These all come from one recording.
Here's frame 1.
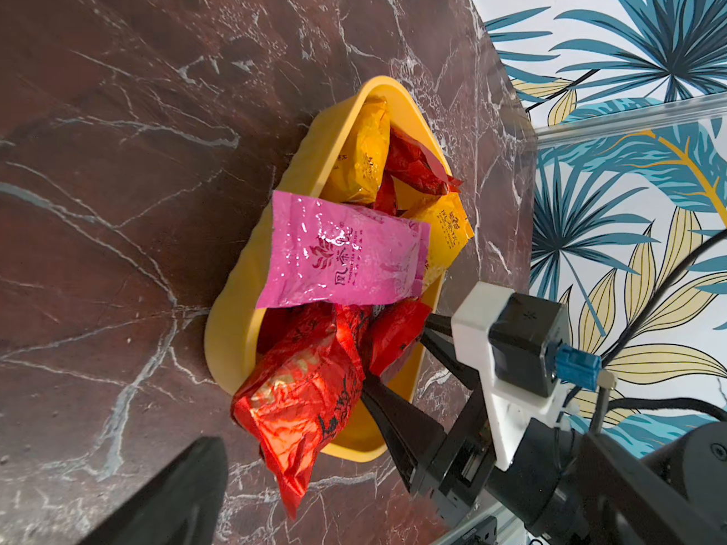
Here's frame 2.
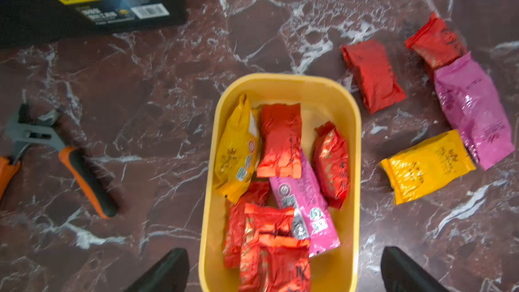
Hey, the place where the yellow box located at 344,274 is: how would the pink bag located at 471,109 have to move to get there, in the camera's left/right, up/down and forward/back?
left: 17.1 cm, down: 17.5 cm and back: 3.4 cm

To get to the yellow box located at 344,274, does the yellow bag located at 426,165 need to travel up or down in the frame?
down

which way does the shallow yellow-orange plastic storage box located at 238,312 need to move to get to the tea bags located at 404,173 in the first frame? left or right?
right

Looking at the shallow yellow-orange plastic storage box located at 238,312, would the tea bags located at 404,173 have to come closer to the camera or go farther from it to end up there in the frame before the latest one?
closer

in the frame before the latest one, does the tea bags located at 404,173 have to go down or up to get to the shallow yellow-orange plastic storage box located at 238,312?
down

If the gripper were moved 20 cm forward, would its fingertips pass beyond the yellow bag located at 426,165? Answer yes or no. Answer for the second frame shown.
yes

